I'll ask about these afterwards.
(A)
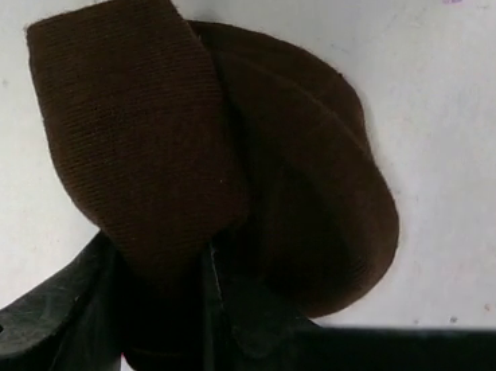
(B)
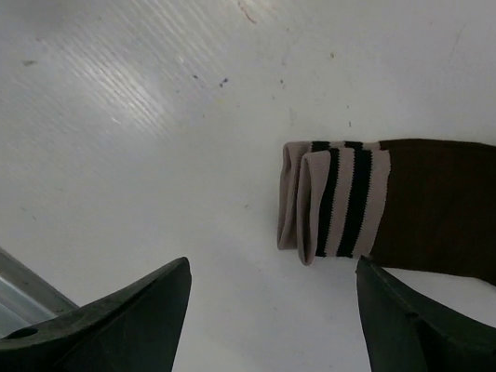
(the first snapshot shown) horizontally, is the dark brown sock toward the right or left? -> left
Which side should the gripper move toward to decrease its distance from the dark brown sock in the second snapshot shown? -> right
